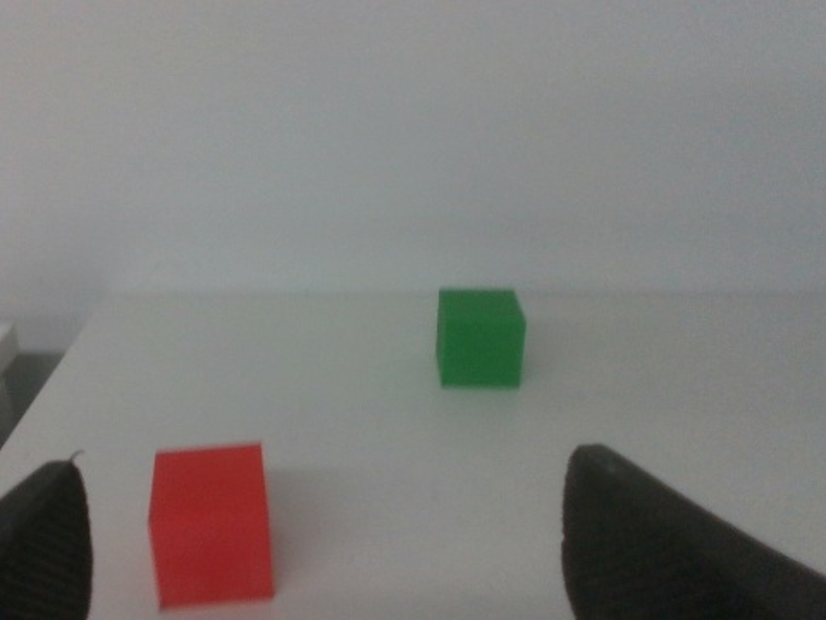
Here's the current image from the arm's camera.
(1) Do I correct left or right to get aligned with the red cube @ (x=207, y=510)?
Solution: left
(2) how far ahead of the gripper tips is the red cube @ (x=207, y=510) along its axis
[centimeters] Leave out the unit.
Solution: 17.2
